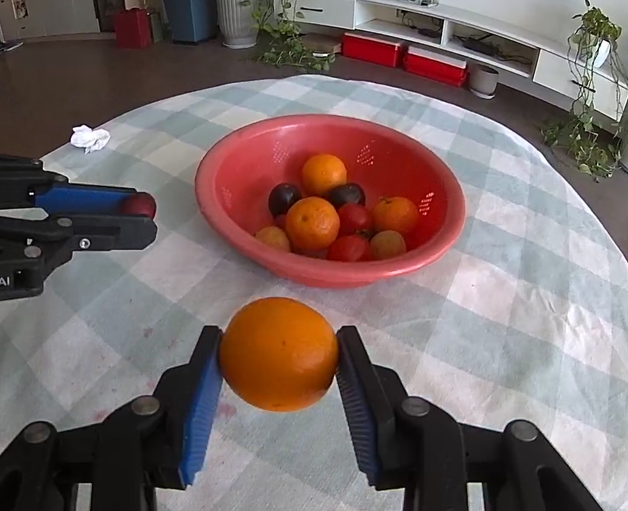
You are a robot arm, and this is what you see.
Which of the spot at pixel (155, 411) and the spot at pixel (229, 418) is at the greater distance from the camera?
The spot at pixel (229, 418).
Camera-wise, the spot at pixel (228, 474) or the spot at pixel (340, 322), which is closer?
The spot at pixel (228, 474).
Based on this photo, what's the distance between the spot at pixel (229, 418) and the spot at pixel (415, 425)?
Around 5.9 inches.
